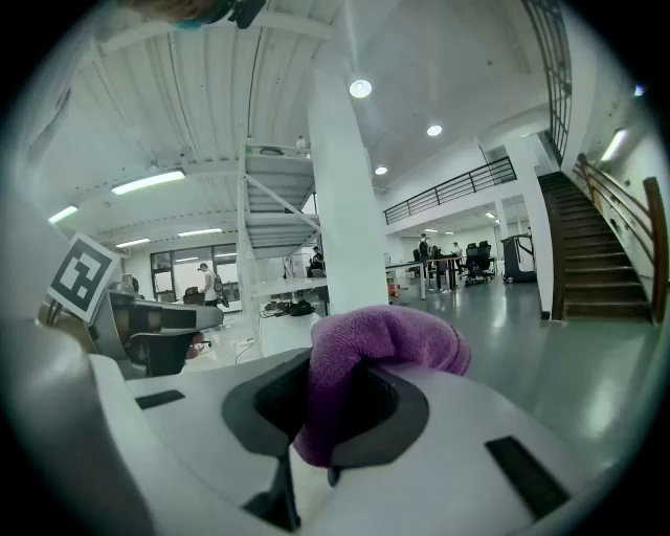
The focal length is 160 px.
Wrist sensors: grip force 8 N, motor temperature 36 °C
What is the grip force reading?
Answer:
8 N
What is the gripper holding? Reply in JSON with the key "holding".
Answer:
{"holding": "purple cloth"}
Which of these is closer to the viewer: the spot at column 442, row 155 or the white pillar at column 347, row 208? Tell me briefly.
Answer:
The white pillar at column 347, row 208 is closest.
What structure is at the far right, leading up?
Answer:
a staircase
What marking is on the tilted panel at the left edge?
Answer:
a black and white square marker pattern
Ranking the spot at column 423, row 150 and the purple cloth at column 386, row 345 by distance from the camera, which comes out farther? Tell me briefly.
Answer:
Farther: the spot at column 423, row 150
